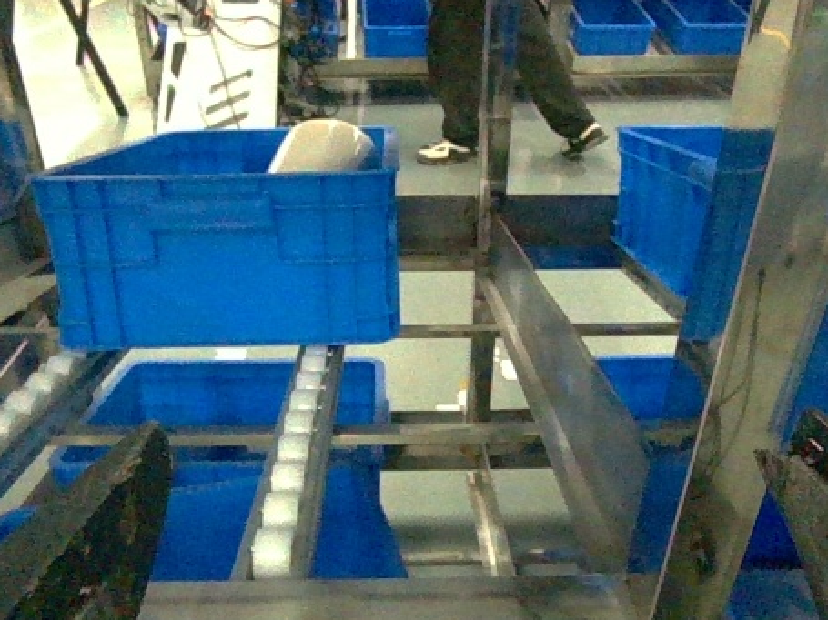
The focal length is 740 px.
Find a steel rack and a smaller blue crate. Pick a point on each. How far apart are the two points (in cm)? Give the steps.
Steel rack: at (765, 191), depth ≈ 25.6 cm
Smaller blue crate: at (219, 255), depth ≈ 65.3 cm
Offset in the image plane ≈ 29.6 cm
Depth offset = 65.3 - 25.6 = 39.7 cm
Distance = √(offset in the image plane² + depth offset²) = √(29.6² + 39.7²) = 49.5 cm
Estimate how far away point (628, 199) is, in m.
0.992
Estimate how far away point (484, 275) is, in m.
1.014
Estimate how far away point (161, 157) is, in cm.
94.2
